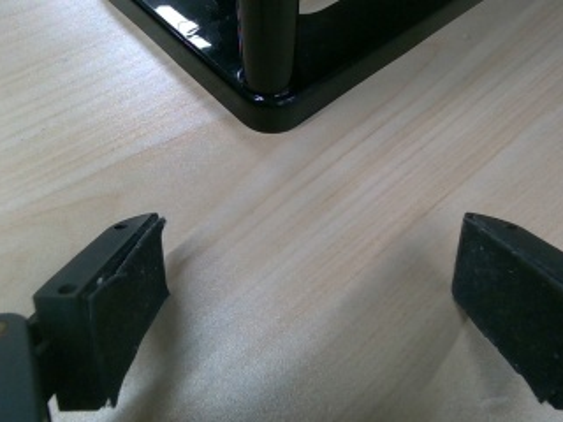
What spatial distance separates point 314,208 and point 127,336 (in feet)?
0.210

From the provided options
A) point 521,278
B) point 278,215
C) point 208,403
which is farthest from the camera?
point 278,215

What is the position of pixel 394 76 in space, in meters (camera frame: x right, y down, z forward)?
(0.043, -0.051, 0.144)

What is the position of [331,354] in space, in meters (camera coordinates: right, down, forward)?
(0.013, 0.036, 0.096)

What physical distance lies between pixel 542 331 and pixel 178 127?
0.371 feet

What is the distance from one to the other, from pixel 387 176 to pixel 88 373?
3.81 inches

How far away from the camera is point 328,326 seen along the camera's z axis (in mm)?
99

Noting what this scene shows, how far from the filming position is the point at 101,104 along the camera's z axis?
13.3 cm

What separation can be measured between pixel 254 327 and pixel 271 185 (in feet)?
0.143

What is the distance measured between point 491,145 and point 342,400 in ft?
0.315

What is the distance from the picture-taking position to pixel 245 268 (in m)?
0.106

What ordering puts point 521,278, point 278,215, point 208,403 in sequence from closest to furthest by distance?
point 521,278
point 208,403
point 278,215

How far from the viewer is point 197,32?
13.4 centimetres

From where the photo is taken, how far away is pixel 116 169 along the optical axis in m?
0.120

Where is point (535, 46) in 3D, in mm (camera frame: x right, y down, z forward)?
(102, -66, 155)

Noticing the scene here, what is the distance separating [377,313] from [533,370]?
1.51 inches

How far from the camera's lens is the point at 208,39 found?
132mm

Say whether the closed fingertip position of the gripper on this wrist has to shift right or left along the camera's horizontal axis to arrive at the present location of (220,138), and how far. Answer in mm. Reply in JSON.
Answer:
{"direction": "left", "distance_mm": 27}

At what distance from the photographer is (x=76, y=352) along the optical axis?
0.199 feet

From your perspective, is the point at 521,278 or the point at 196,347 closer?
the point at 521,278

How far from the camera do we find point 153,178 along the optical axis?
119mm

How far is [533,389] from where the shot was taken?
0.069 metres

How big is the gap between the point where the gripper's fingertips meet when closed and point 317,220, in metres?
0.006

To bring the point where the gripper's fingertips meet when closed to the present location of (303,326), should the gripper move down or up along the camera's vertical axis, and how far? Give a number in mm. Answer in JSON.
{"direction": "down", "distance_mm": 22}

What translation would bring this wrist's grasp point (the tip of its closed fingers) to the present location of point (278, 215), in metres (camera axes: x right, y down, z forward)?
(-0.008, -0.006, 0.001)

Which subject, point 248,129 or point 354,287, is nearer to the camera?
point 354,287
